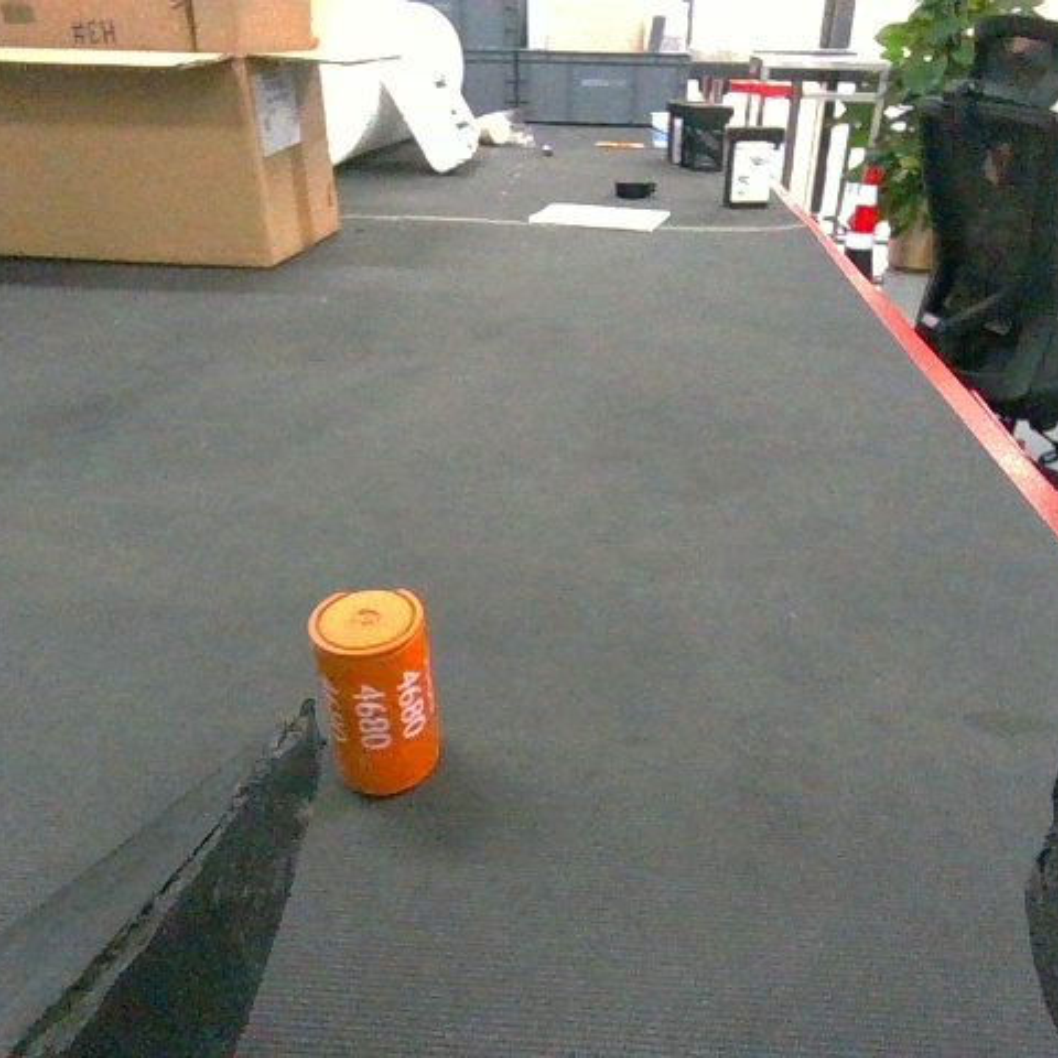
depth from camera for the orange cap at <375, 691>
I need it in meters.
Close to 0.349 m.
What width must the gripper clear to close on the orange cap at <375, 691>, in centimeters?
4.2 cm, roughly.
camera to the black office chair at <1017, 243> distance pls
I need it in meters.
Somewhere near 1.795 m.
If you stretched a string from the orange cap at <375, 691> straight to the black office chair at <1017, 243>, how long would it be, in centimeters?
Approximately 187.8 cm.
